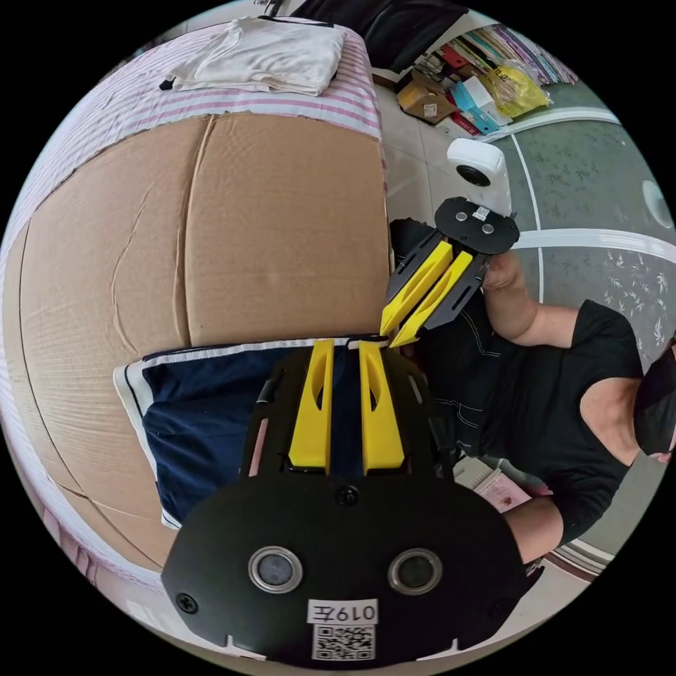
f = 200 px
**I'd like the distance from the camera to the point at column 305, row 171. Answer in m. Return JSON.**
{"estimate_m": 0.217}

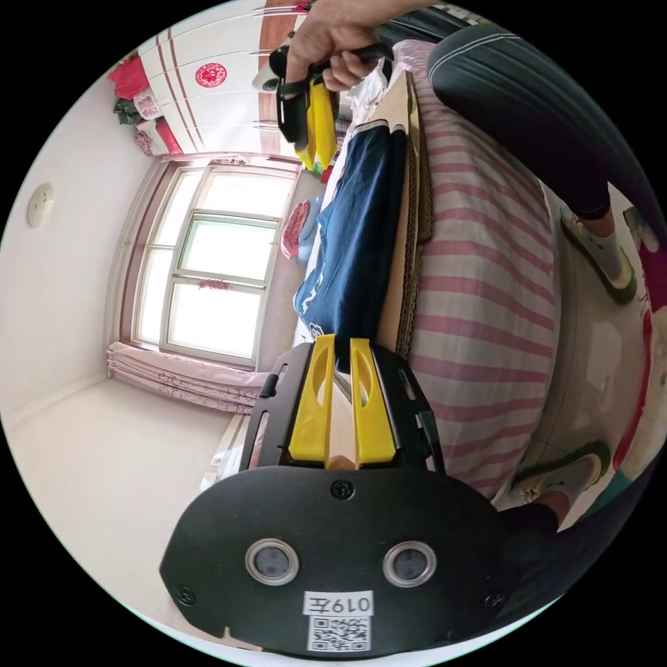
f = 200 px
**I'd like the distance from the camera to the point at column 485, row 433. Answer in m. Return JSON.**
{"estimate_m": 0.170}

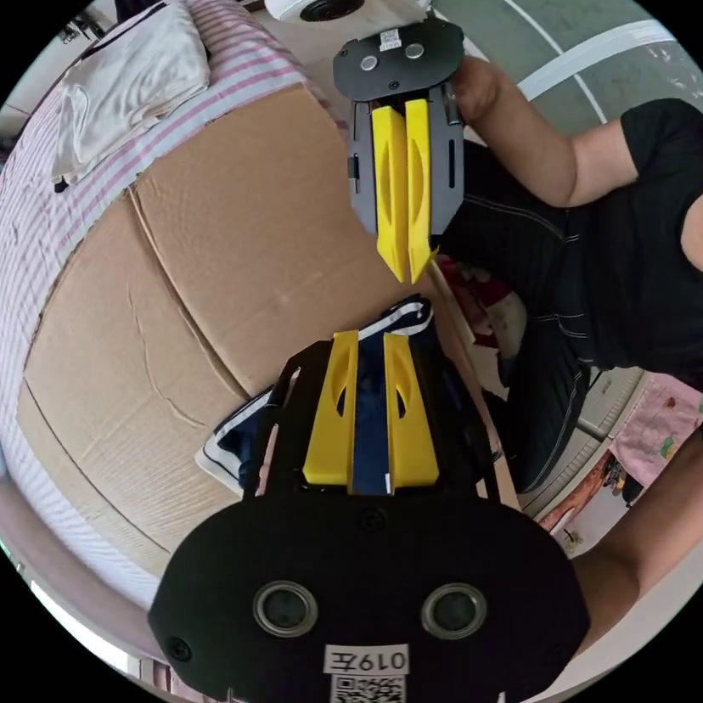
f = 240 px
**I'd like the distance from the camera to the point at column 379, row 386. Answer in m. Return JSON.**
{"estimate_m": 0.281}

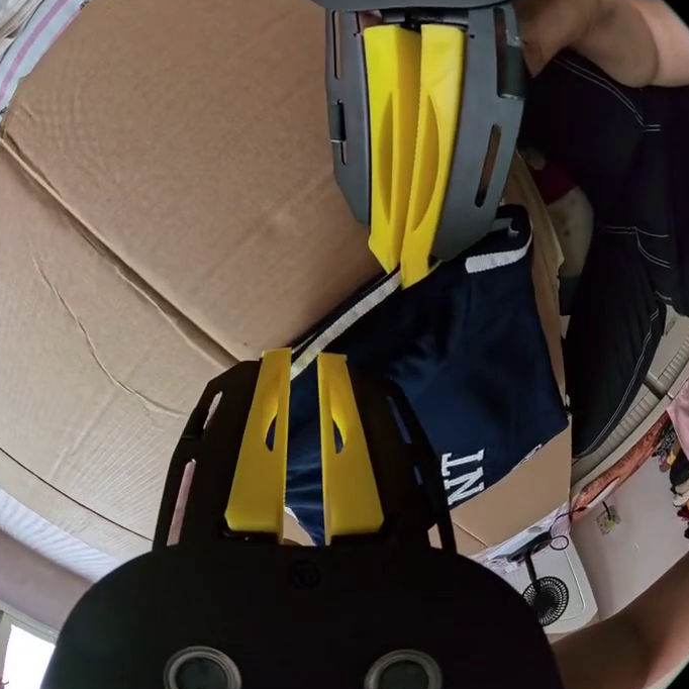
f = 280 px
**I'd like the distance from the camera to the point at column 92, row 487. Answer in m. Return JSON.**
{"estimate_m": 0.336}

